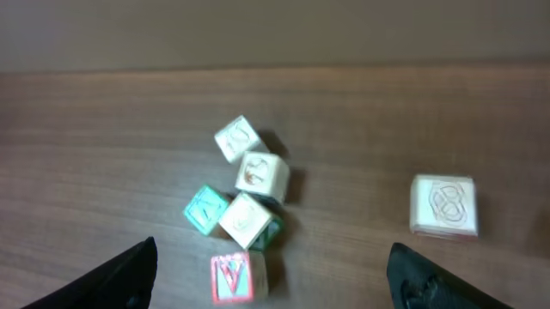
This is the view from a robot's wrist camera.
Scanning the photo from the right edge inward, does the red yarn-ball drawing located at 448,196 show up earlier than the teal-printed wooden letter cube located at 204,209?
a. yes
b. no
a. yes
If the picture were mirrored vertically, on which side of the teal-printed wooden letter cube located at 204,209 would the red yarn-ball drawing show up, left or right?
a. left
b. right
b. right
